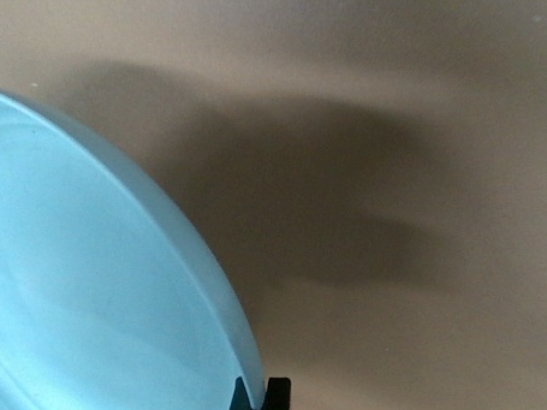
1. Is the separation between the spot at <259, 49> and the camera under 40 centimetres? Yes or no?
Yes
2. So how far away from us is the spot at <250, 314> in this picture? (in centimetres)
~26.2 centimetres
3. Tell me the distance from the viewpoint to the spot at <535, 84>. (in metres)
~0.157 metres
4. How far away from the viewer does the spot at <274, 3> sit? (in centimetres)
~18.7 centimetres
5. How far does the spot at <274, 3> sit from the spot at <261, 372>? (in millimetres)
~138 millimetres
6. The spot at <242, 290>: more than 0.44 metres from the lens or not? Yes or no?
No
